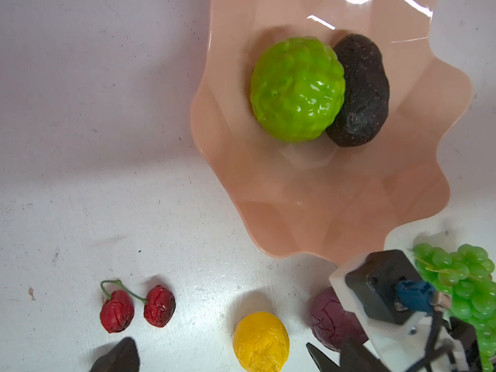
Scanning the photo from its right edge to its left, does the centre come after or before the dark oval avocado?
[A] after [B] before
[A] after
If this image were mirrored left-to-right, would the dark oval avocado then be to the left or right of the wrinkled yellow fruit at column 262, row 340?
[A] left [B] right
[A] left
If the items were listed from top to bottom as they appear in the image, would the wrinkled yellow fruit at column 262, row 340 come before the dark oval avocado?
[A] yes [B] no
[B] no
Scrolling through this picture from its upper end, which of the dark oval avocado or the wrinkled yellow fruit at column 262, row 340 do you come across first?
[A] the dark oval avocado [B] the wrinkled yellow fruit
[A] the dark oval avocado
